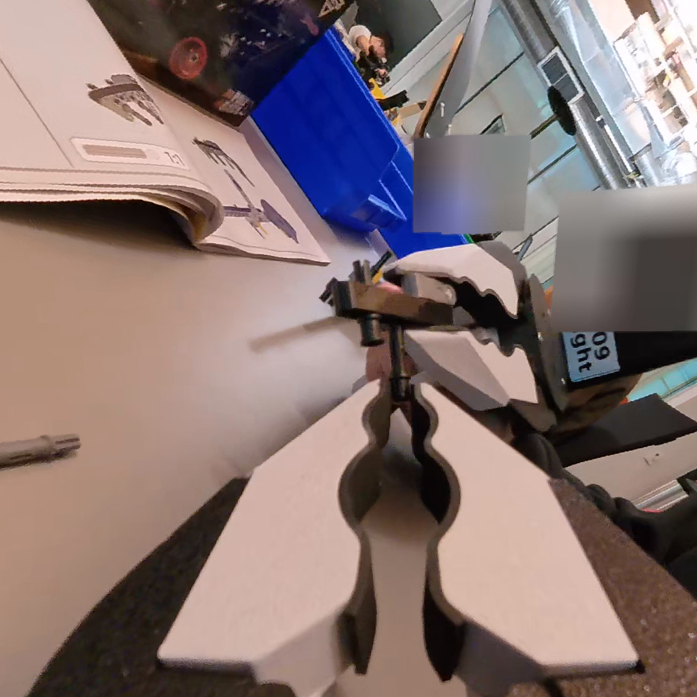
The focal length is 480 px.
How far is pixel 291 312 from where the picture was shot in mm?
322

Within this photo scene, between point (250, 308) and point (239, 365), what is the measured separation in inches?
2.17

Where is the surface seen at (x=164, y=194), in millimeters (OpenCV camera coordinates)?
(-72, -58, 222)

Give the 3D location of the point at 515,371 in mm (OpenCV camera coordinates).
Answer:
(73, 12, 203)

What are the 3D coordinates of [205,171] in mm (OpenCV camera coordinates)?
(-87, -104, 346)

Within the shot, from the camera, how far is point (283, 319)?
0.997ft

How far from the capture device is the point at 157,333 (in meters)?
0.201

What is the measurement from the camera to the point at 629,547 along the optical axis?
7.2 cm

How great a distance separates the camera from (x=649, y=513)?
1.195 feet

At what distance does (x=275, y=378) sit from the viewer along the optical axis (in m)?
0.251

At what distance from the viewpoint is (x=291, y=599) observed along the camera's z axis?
0.222 ft

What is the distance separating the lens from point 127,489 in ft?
0.468

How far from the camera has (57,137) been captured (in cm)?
20.1

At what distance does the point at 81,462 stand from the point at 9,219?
91mm
